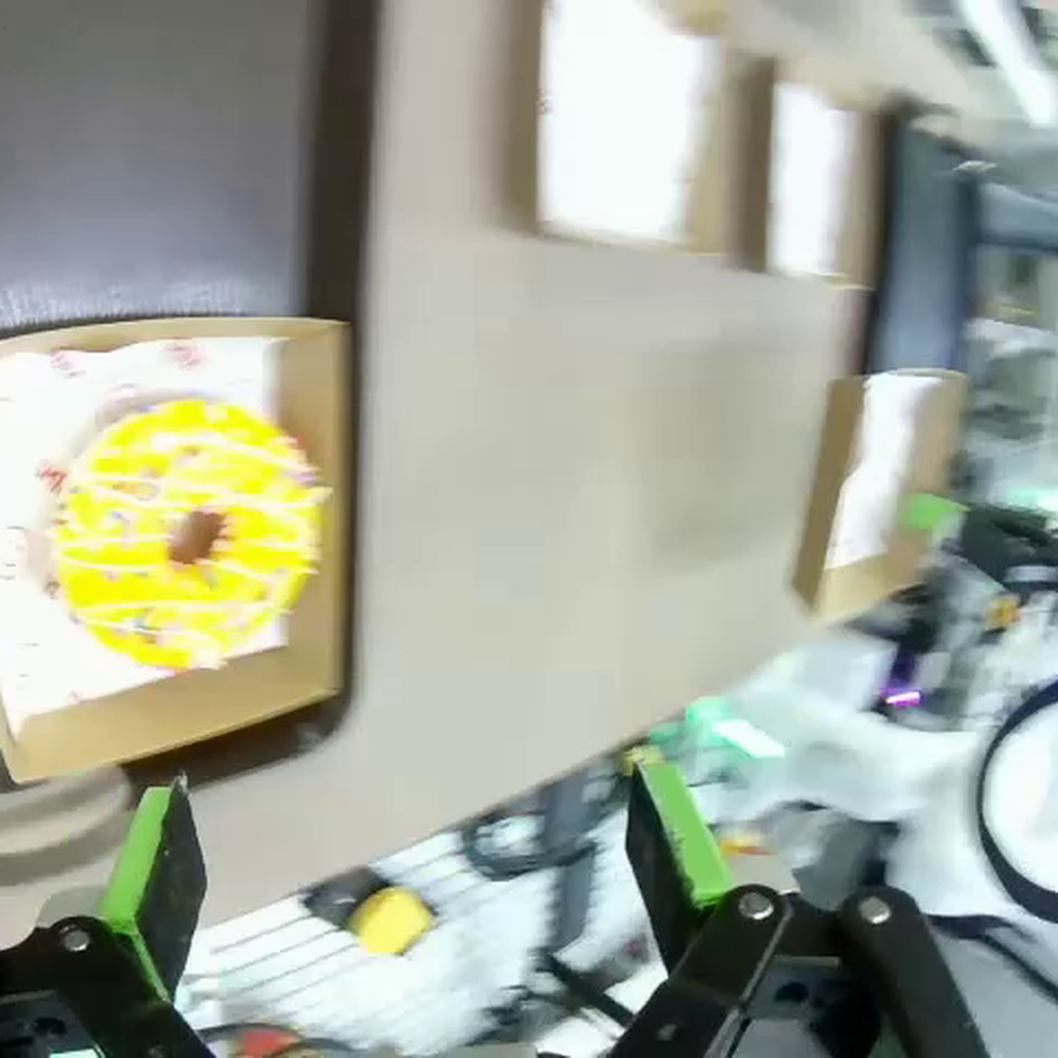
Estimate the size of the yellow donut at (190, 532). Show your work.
Real size ~ 9.1 cm
Edges: (124, 653), (245, 411)
Apparent size = sqrt((245 - 124)**2 + (653 - 411)**2) = 271 px
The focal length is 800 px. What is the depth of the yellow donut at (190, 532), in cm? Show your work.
Distance from the camera = focal length * real size / apparent size = 800 * 9.1 / 271 = 26.9 cm
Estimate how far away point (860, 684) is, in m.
2.06
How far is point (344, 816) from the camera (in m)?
0.39
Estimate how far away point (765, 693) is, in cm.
91.0
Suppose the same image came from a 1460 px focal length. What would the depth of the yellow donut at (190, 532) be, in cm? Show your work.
Distance from the camera = focal length * real size / apparent size = 1460 * 9.1 / 271 = 49.0 cm
